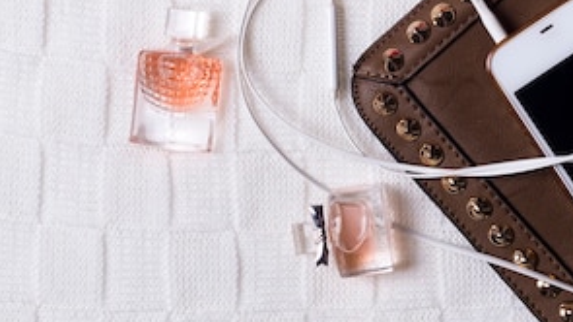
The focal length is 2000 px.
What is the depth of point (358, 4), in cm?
83.4
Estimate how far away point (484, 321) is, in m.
0.83
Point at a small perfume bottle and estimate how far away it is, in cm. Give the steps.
Pixel: (177, 88)
Edges: (169, 148), (187, 10)
Size in pixels = √((187 - 169)² + (148 - 10)²) = 139 px
Real size ≈ 5.7 cm
Distance from the camera = focal length · real size / size in pixels = 2000 · 5.7 / 139 = 82.0 cm
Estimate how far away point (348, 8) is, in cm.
83.4
